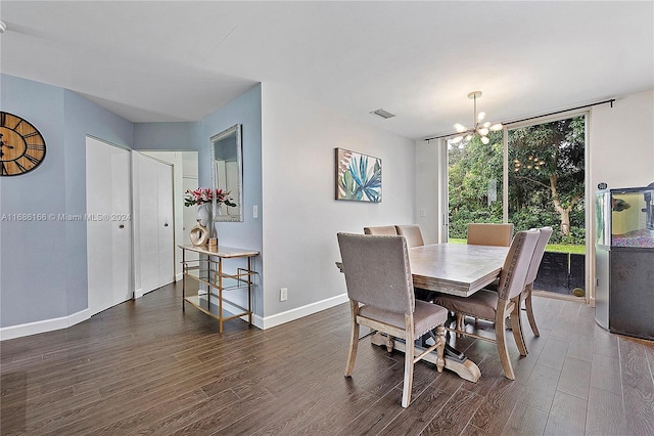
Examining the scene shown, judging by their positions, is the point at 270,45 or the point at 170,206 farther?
the point at 170,206

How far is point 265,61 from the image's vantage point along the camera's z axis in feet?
7.89

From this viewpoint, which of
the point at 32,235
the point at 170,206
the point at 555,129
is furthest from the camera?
the point at 170,206

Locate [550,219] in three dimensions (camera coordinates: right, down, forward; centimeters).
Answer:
(296, 2, 383)

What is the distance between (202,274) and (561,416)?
3.78m

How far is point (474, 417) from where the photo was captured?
155 centimetres

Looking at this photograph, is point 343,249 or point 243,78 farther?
point 243,78

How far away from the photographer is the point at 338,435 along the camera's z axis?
1.42m

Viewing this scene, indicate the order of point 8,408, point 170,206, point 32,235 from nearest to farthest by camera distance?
1. point 8,408
2. point 32,235
3. point 170,206

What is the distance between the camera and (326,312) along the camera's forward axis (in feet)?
10.6

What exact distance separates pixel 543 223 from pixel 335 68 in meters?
3.45

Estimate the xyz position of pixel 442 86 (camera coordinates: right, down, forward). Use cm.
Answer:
(115, -131, 288)

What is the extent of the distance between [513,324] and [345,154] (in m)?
2.47

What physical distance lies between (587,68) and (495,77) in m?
0.74

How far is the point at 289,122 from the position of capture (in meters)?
3.05

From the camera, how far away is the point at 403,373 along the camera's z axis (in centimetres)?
198

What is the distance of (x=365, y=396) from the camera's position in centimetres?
172

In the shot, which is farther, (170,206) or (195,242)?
(170,206)

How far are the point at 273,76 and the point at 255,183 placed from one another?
1.01 meters

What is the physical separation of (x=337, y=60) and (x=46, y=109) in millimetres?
2816

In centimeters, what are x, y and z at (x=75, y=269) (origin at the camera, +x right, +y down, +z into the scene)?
(-257, 53, 295)

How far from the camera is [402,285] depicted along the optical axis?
62.8 inches

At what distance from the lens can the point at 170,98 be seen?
3152mm
